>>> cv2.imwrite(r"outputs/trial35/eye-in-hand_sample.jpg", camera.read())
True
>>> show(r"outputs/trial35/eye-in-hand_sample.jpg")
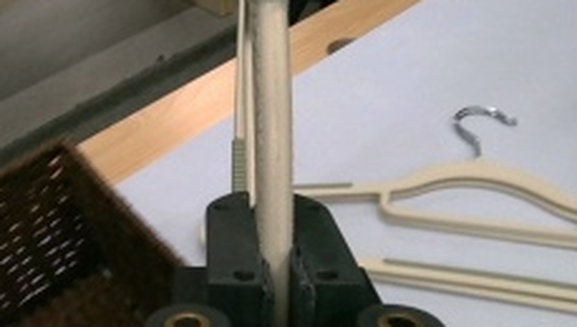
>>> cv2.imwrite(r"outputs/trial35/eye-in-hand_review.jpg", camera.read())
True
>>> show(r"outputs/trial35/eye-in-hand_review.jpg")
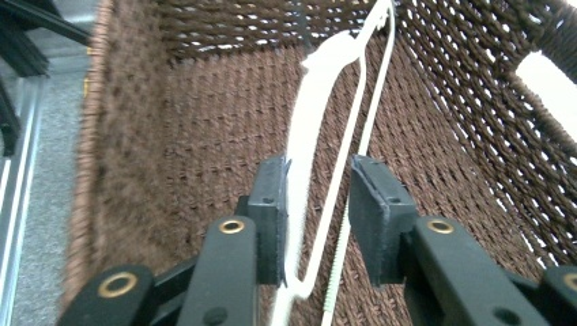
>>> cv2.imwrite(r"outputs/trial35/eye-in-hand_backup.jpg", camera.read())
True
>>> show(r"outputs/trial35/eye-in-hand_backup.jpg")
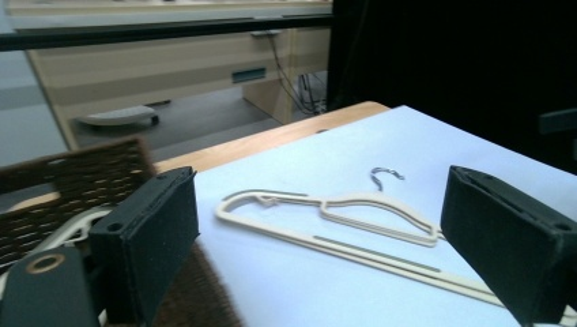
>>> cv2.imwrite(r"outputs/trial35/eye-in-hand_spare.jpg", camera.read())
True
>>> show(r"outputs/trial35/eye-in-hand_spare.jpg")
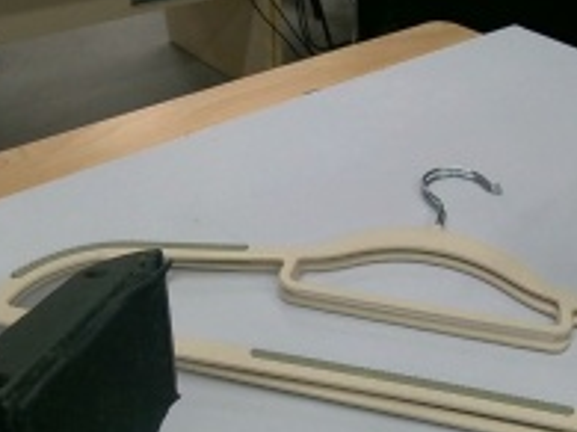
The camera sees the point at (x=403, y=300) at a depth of 33.4 centimeters.
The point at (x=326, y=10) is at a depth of 213.6 centimeters.
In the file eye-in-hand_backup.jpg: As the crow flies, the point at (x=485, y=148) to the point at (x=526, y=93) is 50.5 centimeters.
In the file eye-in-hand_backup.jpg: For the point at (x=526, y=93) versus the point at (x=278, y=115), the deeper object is the point at (x=278, y=115).
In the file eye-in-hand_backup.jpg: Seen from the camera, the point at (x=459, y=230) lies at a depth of 9.0 centimeters.
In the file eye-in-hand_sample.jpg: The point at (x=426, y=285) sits 39.4 centimeters from the camera.
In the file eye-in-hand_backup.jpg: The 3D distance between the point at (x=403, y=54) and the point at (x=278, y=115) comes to 92.5 centimeters.
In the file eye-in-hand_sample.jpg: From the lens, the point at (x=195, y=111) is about 57.1 centimeters away.
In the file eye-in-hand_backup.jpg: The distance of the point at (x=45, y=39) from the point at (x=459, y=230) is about 110.3 centimeters.
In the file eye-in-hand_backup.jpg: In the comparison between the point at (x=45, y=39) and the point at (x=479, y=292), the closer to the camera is the point at (x=479, y=292).
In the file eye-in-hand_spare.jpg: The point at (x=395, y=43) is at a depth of 68.4 centimeters.
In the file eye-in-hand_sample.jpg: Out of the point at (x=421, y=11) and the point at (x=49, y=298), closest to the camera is the point at (x=49, y=298).
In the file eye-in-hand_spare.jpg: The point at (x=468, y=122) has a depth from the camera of 50.0 centimeters.
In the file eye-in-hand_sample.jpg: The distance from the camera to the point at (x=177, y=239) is 42.1 centimeters.
